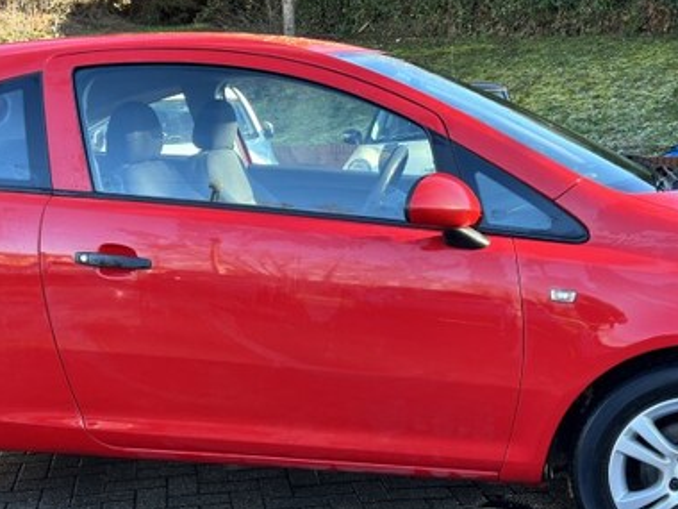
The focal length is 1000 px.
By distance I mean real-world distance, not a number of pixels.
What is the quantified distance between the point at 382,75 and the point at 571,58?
15.8 meters

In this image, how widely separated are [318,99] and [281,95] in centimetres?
15

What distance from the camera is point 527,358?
3.22 m

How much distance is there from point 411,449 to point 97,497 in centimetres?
152

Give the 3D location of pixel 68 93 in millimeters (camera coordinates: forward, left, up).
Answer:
(3684, 985, 582)

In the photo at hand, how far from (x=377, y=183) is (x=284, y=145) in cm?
47

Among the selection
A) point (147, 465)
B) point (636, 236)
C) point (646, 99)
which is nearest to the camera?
point (636, 236)

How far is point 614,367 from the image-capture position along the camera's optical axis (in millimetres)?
3199

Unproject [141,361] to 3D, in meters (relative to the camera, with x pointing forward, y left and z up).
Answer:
(3.47, 0.69, -0.38)

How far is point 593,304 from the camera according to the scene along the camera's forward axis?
3162mm

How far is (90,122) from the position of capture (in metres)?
3.67

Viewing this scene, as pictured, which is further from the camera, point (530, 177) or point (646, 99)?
point (646, 99)

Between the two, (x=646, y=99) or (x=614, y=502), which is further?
(x=646, y=99)

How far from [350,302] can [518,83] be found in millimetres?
15341

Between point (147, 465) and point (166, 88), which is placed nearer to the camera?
point (166, 88)

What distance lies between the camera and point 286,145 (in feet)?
12.2

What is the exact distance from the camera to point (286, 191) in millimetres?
3490

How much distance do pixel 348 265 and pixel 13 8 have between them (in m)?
22.8

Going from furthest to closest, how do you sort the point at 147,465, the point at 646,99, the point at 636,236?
the point at 646,99 → the point at 147,465 → the point at 636,236

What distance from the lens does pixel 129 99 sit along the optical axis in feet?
12.1

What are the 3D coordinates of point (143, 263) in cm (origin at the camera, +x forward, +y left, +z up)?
(341, 67, -3)

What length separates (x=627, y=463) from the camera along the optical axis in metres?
3.23

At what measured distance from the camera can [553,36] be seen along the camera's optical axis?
65.6 feet
